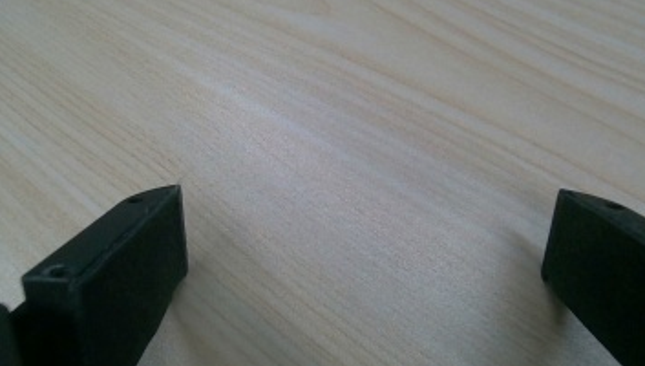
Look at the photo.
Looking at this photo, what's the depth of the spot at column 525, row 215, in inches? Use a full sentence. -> The distance between the lens and the spot at column 525, row 215 is 4.1 inches.
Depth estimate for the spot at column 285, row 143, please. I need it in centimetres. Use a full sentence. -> Along the camera's viewing axis, the spot at column 285, row 143 is 11.5 centimetres out.
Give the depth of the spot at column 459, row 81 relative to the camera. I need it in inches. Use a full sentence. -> The distance from the camera to the spot at column 459, row 81 is 4.9 inches.
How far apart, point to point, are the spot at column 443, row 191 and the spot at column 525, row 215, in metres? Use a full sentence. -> The spot at column 443, row 191 and the spot at column 525, row 215 are 0.022 metres apart.
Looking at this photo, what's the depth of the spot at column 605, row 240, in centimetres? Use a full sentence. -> The range from the camera to the spot at column 605, row 240 is 6.7 centimetres.
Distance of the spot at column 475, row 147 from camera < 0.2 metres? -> yep
